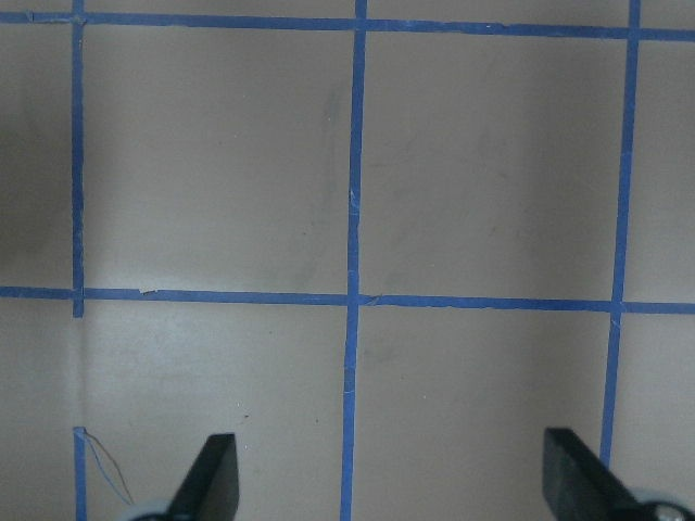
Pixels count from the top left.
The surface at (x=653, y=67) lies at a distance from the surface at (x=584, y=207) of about 13.4 centimetres.
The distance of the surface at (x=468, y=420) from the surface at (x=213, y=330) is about 24.7 centimetres.
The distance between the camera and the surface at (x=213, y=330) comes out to 45.6 centimetres.
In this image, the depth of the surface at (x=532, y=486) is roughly 46.9 centimetres.
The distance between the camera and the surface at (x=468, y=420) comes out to 46.4 centimetres.
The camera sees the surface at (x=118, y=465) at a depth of 46.6 centimetres.
